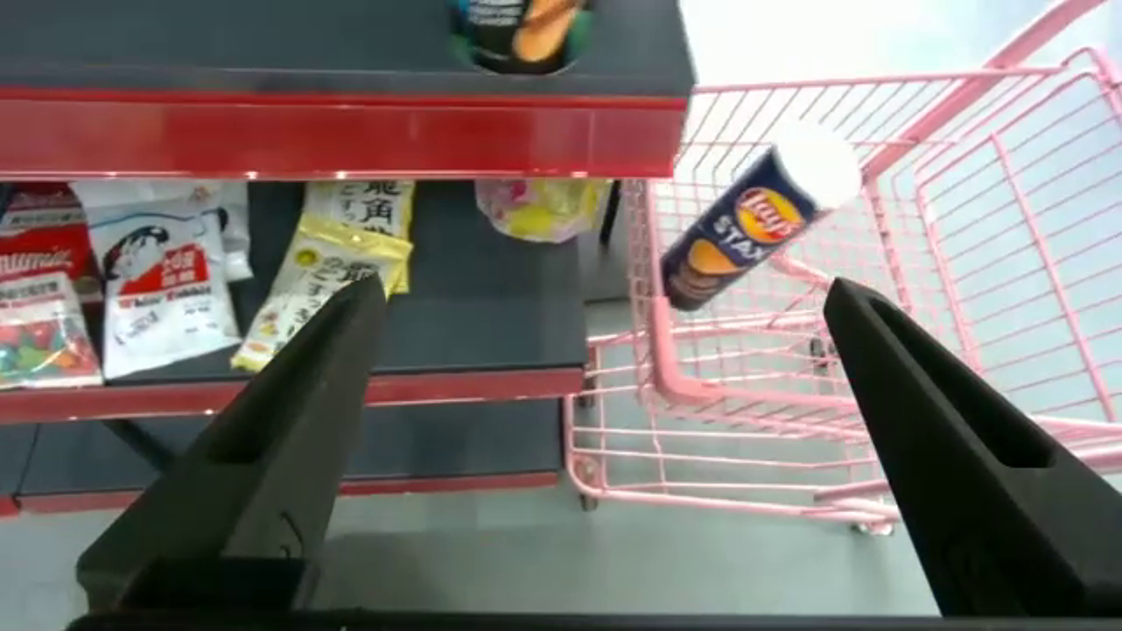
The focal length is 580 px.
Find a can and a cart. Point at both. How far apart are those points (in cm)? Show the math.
Can: pixel (516, 28), depth ≈ 22.7 cm
Cart: pixel (979, 228), depth ≈ 137.9 cm
Difference in the image plane ≈ 103.0 cm
Depth difference = 137.9 - 22.7 = 115.2 cm
Distance = √(difference in the image plane² + depth difference²) = √(103.0² + 115.2²) = 154.5 cm
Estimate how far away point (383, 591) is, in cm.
99.2
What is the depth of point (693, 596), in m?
1.034
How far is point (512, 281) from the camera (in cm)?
67.4
